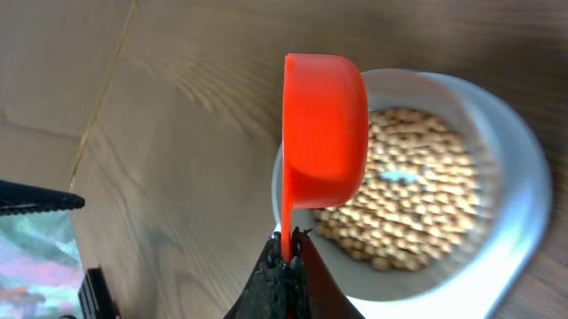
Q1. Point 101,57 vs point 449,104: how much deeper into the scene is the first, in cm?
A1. It's 58.4 centimetres farther away.

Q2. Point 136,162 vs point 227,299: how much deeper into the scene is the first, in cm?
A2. It's 22.1 centimetres farther away.

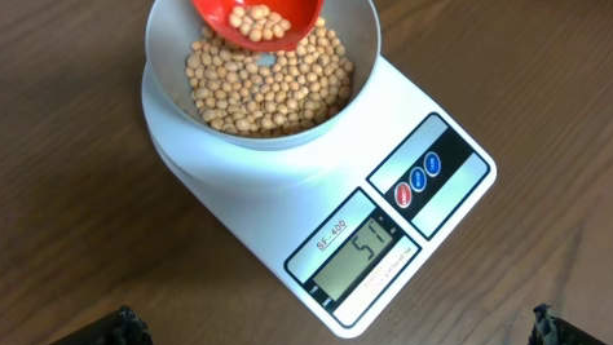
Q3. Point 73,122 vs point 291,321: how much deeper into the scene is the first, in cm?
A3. It's 4.3 centimetres farther away.

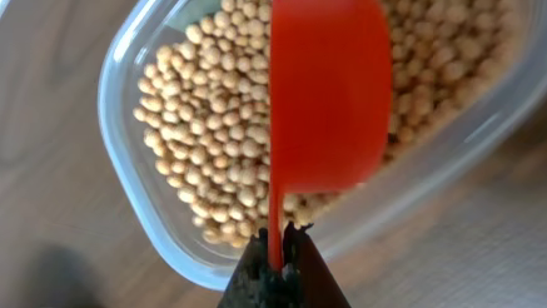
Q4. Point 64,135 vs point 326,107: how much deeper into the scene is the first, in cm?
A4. It's 21.2 centimetres farther away.

